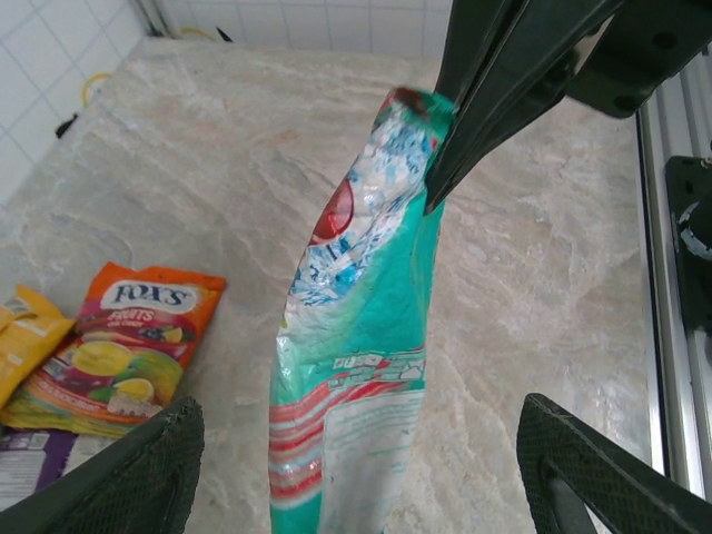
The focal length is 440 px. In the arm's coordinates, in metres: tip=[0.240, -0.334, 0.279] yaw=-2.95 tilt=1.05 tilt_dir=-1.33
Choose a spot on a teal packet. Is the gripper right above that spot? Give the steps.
Teal packet: at (347, 389)
Where the gripper would land: (368, 443)
Gap right in the image ≈ -0.005 m
Gap up in the image ≈ 0.011 m
Image right, in the arm's axes = (cos(yaw), sin(yaw)) = (cos(-2.95), sin(-2.95)) = (-0.982, -0.190)
Image up, in the arm's axes = (-sin(yaw), cos(yaw)) = (0.190, -0.982)
Move = gap right × image right + gap up × image up = -0.005 × (-0.982, -0.190) + 0.011 × (0.190, -0.982) = (0.007, -0.010) m
New position = tip + move = (0.240, -0.334) + (0.007, -0.010) = (0.247, -0.344) m
Distance to move = √(0.007² + (-0.010)²) = 0.012 m
Lined up (within 0.02 m)? 0.012 < 0.02, so yes
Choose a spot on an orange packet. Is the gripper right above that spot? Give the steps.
Orange packet: at (115, 373)
Where the gripper would land: (368, 443)
Gap right in the image ≈ -0.217 m
Gap up in the image ≈ 0.094 m
Image right, in the arm's axes = (cos(yaw), sin(yaw)) = (cos(-2.95), sin(-2.95)) = (-0.982, -0.190)
Image up, in the arm's axes = (-sin(yaw), cos(yaw)) = (0.190, -0.982)
Move = gap right × image right + gap up × image up = -0.217 × (-0.982, -0.190) + 0.094 × (0.190, -0.982) = (0.231, -0.051) m
New position = tip + move = (0.240, -0.334) + (0.231, -0.051) = (0.471, -0.385) m
Distance to move = √(0.231² + (-0.051)²) = 0.237 m
Lined up (within 0.02 m)? 0.237 ≥ 0.02, so no
